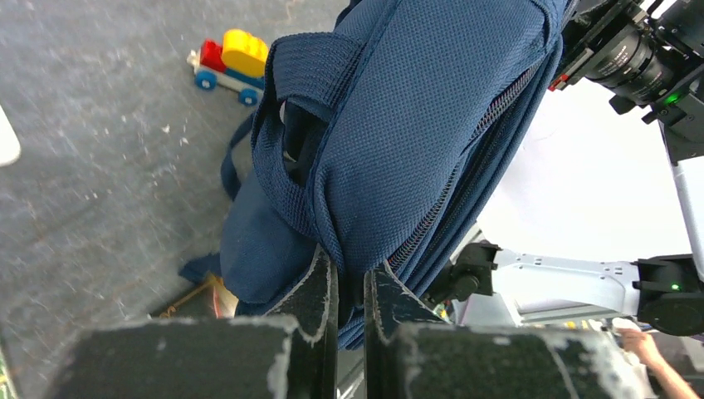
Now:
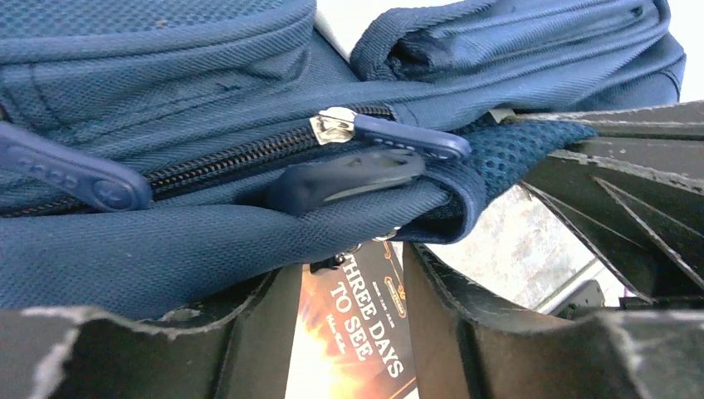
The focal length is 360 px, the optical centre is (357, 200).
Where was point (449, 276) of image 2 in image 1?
on the gripper
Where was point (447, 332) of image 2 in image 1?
on the gripper
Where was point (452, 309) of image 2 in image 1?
on the gripper
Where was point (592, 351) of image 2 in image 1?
on the gripper
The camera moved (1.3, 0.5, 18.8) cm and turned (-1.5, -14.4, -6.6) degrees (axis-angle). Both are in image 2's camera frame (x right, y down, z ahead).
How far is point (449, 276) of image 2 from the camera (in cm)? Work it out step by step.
Same point in image 1: it moves with the camera, so can't triangulate
Depth ≈ 10.1 cm
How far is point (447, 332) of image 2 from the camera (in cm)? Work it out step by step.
Same point in image 1: it moves with the camera, so can't triangulate
Depth ≈ 7.6 cm
